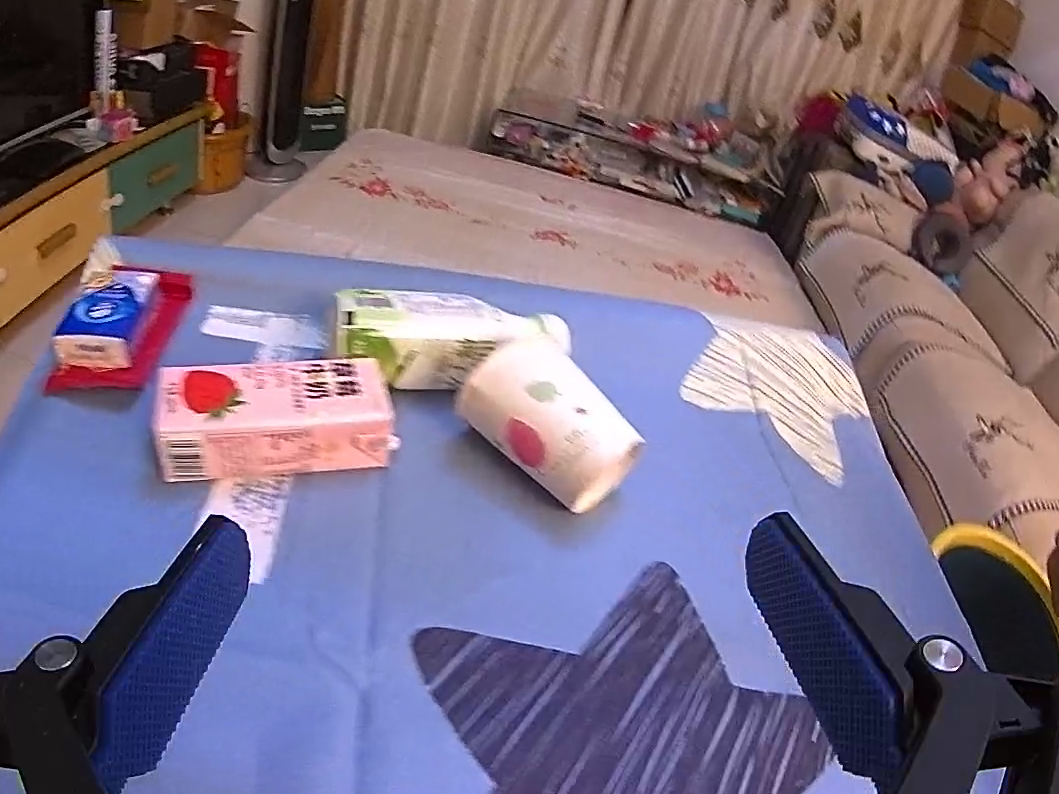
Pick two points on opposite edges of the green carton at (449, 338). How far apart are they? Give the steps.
Real size ≈ 6.0 cm
Endpoints: (445, 391), (453, 294)
Size in pixels = √((453 - 445)² + (391 - 294)²) = 97 px
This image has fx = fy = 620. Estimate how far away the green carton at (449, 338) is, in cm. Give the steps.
Depth = focal length × real size / size in pixels = 620 × 6.0 / 97 = 38.4 cm
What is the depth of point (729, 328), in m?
0.488
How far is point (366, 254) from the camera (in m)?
1.605
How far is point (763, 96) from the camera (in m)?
2.525
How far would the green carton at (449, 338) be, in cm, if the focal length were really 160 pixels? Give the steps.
Depth = focal length × real size / size in pixels = 160 × 6.0 / 97 = 9.9 cm
